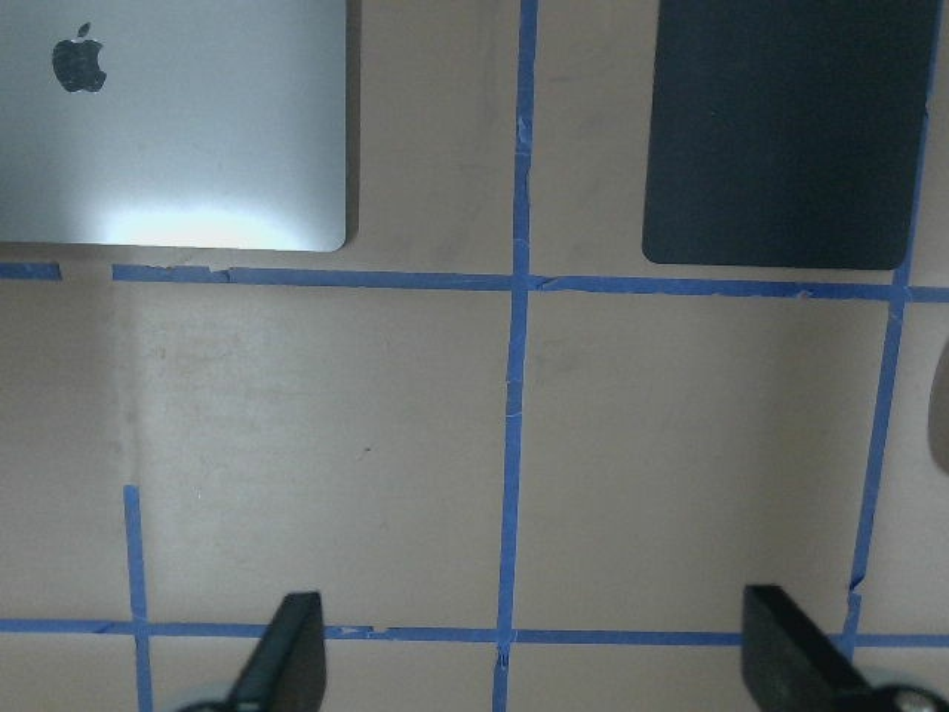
- the notebook located at (180, 120) along-axis distance ahead of gripper: 258 mm
- the notebook located at (180, 120) up/down from approach axis (gripper frame): 166 mm up
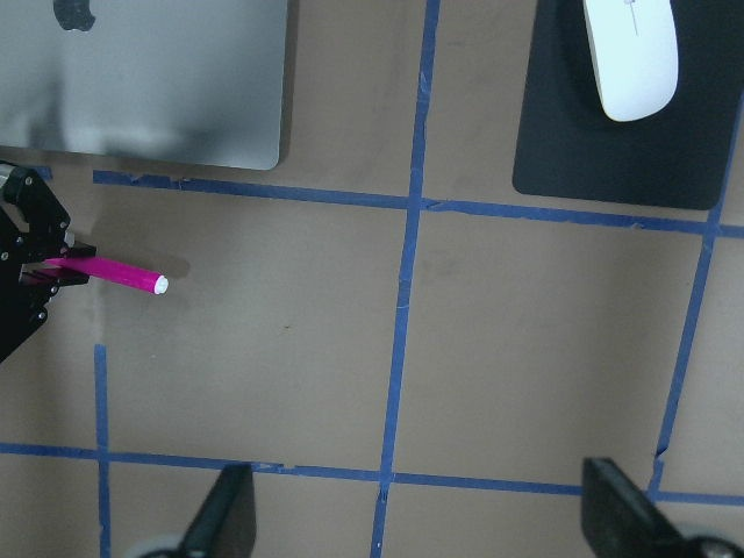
- the mouse located at (630, 52) along-axis distance ahead of gripper: 241 mm
- the mouse located at (630, 52) up/down from approach axis (gripper frame): 191 mm up
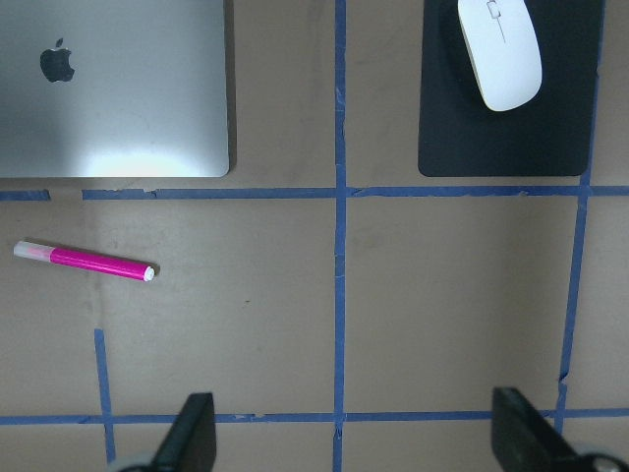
- the pen located at (85, 262) along-axis distance ahead of gripper: 282 mm
